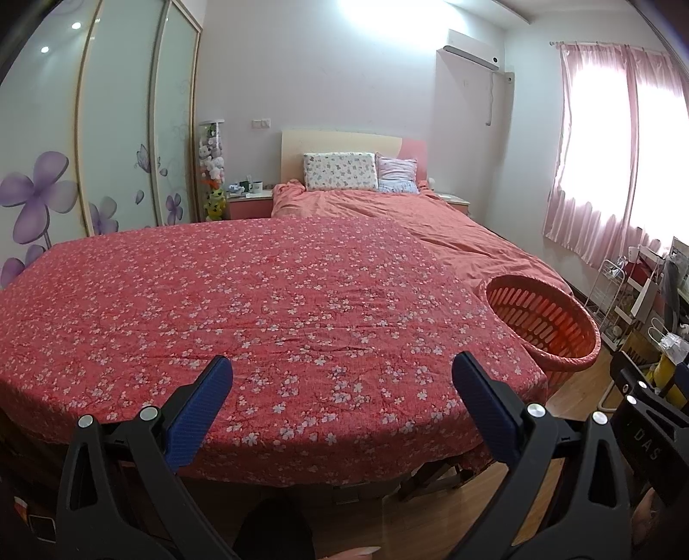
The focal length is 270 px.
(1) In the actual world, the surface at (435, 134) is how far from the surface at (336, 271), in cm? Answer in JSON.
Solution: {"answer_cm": 277.2}
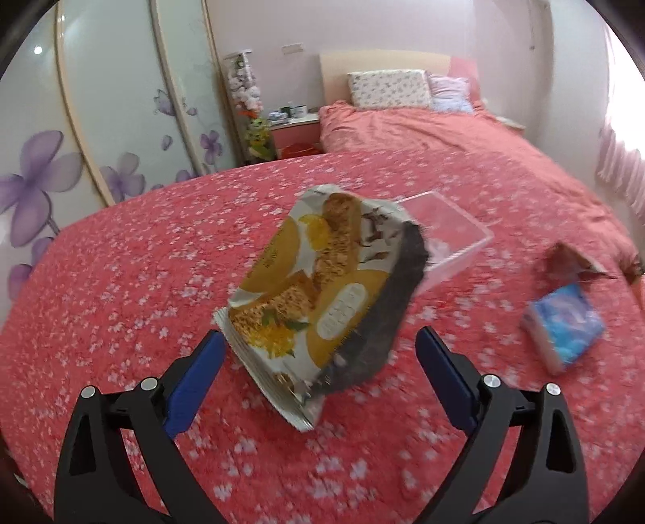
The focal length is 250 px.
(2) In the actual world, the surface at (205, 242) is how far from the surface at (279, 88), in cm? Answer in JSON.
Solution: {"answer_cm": 218.3}
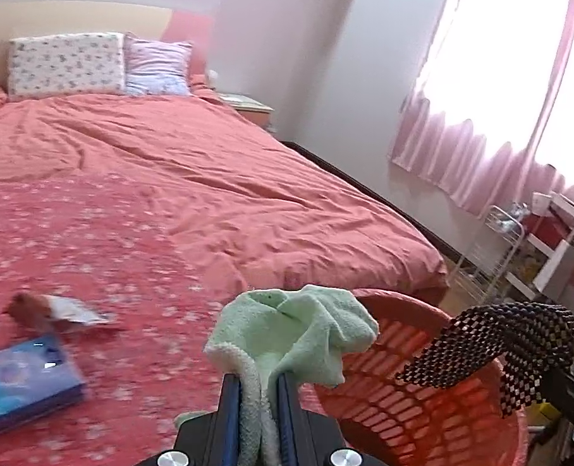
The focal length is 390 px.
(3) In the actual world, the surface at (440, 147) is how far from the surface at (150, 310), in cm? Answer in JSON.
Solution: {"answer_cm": 246.9}
